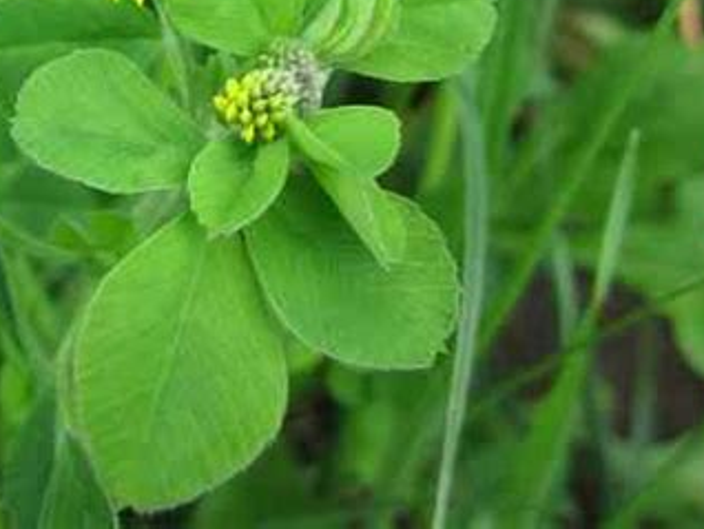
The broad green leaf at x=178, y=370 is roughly 0.01m across.
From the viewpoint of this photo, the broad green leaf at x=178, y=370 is 0.13m away.
